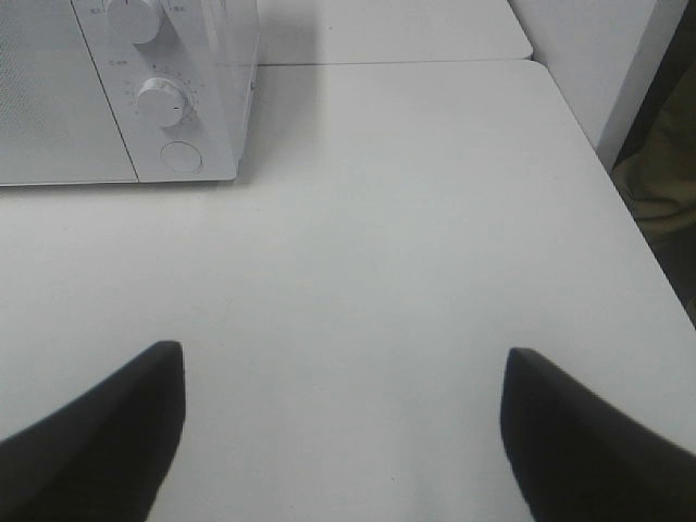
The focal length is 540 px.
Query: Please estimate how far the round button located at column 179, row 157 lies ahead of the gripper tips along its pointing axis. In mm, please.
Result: Close to 395 mm.
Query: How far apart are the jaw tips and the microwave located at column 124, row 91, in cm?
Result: 40.5 cm.
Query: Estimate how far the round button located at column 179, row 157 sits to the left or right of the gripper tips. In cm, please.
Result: It's 14.5 cm to the left.
